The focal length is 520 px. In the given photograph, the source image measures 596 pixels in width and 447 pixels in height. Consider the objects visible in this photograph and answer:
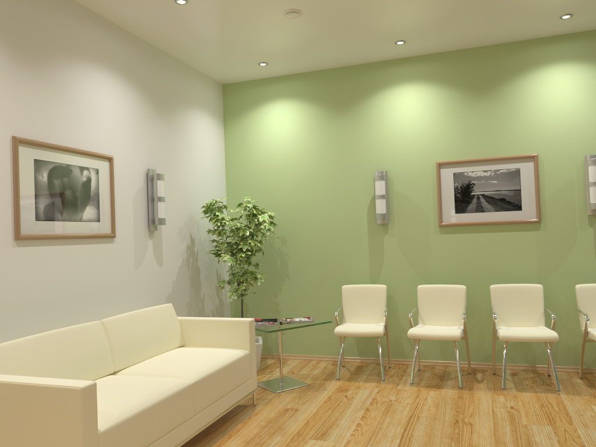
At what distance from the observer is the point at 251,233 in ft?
19.4

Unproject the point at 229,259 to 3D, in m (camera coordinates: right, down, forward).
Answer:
(-0.72, 0.38, 5.40)

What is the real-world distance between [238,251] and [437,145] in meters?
2.43

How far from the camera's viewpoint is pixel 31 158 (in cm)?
359

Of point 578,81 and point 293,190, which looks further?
point 293,190

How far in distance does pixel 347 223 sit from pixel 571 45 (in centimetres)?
288

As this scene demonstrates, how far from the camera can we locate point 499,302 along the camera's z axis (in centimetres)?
511

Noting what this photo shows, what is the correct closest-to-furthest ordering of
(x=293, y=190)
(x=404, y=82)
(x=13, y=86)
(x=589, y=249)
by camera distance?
1. (x=13, y=86)
2. (x=589, y=249)
3. (x=404, y=82)
4. (x=293, y=190)

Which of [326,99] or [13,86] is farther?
[326,99]

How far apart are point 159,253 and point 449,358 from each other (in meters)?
3.19

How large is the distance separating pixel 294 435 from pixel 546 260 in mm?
3126

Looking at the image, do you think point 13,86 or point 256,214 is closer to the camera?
point 13,86

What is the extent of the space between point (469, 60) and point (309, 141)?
1.92 meters

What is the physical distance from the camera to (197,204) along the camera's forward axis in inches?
224

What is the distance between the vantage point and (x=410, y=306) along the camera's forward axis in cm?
561

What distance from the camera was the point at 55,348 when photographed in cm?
326

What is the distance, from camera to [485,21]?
15.6ft

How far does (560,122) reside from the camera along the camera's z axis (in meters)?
5.15

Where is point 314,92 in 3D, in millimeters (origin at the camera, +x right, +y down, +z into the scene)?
(186, -1527, 6005)

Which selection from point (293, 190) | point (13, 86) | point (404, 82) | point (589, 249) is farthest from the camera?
point (293, 190)

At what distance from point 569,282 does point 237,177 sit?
381 centimetres

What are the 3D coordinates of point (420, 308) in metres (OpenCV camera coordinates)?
(1.27, 0.88, 5.33)

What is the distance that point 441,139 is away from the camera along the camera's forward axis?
18.1 ft
